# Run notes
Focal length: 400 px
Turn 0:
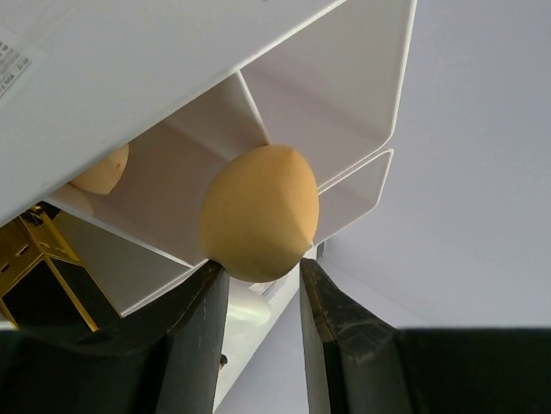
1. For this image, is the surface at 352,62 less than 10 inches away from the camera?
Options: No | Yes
Yes
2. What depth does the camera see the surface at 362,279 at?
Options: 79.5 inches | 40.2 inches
40.2 inches
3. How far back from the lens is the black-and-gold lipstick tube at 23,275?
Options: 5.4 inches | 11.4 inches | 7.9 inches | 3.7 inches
5.4 inches
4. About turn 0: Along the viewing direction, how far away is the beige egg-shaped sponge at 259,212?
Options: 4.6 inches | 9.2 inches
4.6 inches
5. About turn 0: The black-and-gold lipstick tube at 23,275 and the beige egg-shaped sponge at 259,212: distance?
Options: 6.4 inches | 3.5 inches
3.5 inches
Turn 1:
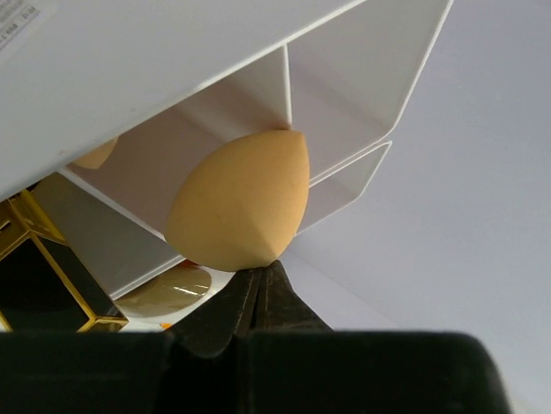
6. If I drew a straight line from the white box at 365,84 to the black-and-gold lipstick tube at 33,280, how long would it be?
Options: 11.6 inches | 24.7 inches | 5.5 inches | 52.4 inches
5.5 inches
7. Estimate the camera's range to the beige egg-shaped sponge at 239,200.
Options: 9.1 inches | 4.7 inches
4.7 inches
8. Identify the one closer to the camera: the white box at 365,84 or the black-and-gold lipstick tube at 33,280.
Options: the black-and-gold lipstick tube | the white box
the black-and-gold lipstick tube
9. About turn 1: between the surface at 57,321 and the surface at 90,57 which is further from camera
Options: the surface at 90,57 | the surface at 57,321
the surface at 57,321
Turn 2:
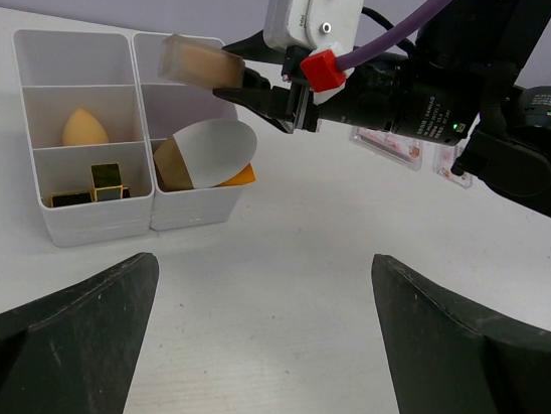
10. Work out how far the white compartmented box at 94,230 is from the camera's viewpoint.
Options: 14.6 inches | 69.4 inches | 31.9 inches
14.6 inches
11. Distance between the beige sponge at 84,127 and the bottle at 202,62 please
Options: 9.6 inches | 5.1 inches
5.1 inches
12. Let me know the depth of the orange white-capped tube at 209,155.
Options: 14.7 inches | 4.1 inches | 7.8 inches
14.7 inches
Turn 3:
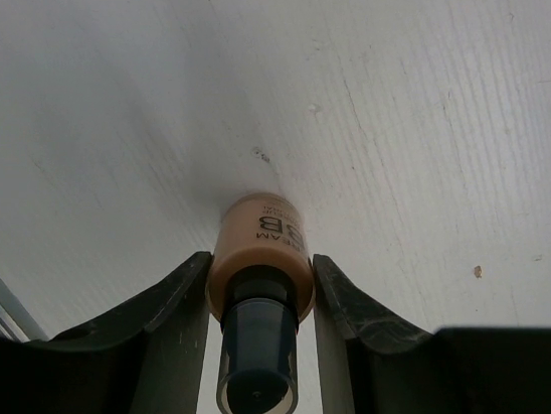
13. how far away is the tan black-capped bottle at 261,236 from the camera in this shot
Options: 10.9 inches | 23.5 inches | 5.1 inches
5.1 inches
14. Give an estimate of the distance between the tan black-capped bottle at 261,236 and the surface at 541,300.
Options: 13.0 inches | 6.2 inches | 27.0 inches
6.2 inches
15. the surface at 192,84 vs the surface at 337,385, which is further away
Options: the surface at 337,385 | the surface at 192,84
the surface at 192,84
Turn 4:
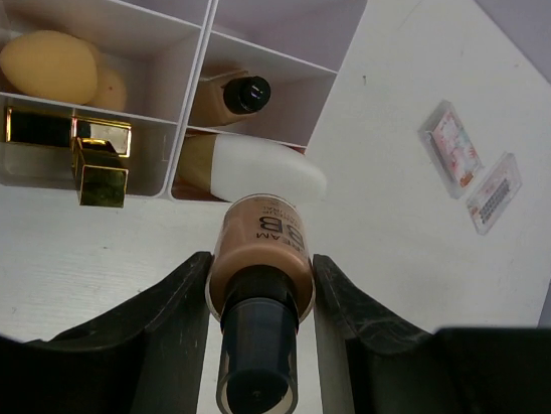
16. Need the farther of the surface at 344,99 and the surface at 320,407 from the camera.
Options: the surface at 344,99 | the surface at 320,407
the surface at 344,99
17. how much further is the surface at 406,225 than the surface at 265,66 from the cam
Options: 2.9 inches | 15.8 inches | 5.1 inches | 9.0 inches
9.0 inches
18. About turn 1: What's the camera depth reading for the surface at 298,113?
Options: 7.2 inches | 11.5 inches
7.2 inches
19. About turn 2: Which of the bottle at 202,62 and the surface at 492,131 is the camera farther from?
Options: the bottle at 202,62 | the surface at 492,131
the bottle at 202,62
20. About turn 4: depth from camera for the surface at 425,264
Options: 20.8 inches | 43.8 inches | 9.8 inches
20.8 inches
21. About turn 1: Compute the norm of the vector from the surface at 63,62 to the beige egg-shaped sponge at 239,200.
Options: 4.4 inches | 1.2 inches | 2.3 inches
2.3 inches
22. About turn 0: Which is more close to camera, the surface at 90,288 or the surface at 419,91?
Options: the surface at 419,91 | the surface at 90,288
the surface at 90,288
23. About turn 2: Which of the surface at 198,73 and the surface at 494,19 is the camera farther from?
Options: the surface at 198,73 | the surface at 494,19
the surface at 198,73
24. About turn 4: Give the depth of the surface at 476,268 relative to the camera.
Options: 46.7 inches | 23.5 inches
23.5 inches
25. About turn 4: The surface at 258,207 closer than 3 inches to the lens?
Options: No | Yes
No
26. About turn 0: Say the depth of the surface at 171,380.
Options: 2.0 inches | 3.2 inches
3.2 inches
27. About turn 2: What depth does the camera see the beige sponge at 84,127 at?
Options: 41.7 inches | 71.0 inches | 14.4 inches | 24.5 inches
14.4 inches
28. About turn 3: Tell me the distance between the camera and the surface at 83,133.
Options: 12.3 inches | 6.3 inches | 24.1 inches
6.3 inches
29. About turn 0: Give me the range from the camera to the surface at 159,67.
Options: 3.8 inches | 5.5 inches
3.8 inches
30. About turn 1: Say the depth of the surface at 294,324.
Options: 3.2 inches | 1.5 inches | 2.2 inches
3.2 inches
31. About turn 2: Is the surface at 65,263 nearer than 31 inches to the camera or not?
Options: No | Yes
Yes
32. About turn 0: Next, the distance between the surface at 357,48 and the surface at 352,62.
0.4 inches
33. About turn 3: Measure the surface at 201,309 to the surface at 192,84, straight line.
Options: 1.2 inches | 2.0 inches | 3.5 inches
3.5 inches
